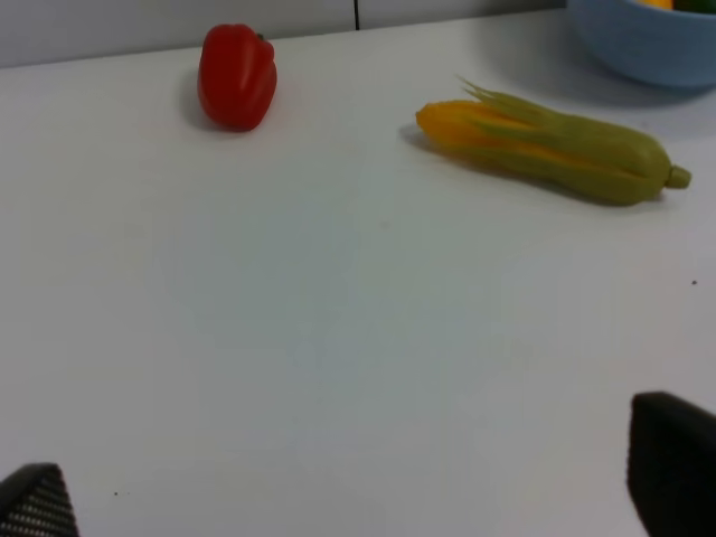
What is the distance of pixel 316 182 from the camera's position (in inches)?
20.51

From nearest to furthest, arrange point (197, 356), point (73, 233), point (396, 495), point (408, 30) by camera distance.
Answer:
point (396, 495) < point (197, 356) < point (73, 233) < point (408, 30)

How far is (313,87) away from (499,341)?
29.5 centimetres

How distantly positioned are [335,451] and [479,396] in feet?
0.30

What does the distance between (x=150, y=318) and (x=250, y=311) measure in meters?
0.07

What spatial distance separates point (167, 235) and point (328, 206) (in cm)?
11.8

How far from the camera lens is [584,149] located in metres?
0.47

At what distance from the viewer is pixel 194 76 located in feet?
2.00

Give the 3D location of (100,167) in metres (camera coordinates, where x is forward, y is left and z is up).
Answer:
(0.539, 0.208, 0.083)

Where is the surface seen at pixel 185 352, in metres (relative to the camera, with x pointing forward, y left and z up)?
(0.428, 0.113, -0.050)

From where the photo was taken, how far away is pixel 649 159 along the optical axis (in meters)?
0.46

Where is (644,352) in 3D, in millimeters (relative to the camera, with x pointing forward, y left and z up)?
(417, -171, -49)

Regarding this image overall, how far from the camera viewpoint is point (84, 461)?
385 mm

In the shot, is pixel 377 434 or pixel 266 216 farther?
pixel 266 216

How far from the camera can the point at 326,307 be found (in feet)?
1.47

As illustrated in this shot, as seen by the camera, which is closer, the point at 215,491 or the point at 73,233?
the point at 215,491

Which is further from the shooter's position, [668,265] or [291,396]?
[668,265]

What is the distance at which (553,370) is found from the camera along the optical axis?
412mm

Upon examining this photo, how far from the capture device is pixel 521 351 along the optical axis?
1.379 ft

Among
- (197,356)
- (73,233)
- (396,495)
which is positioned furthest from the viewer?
(73,233)

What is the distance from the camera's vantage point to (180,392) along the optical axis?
41.1 centimetres

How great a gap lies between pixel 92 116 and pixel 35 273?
17.0cm

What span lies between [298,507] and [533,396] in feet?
0.49
